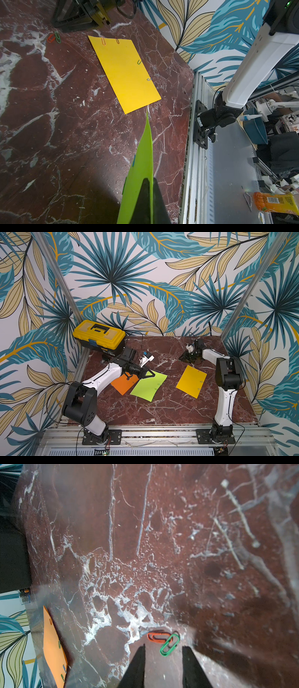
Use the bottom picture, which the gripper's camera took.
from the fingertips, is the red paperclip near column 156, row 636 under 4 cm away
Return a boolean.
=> true
